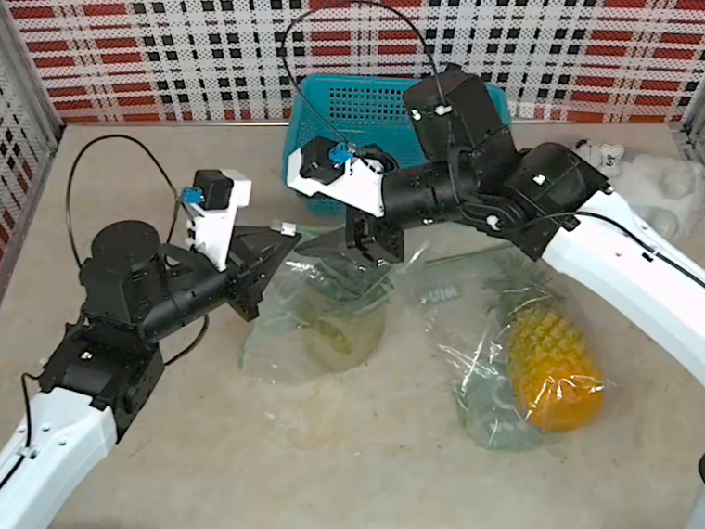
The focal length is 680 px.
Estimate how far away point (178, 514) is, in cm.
81.9
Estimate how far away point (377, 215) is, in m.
0.61
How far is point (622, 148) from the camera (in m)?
1.05
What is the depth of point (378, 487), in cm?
83.8
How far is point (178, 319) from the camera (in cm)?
63.6
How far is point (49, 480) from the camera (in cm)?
48.7
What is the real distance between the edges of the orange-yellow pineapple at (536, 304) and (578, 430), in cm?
16.2
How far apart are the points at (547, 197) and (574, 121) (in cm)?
82.7
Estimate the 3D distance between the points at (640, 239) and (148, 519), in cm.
66.9
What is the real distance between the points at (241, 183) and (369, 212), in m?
0.13
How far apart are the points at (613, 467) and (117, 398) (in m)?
0.63
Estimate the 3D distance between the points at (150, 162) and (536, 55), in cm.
79.4
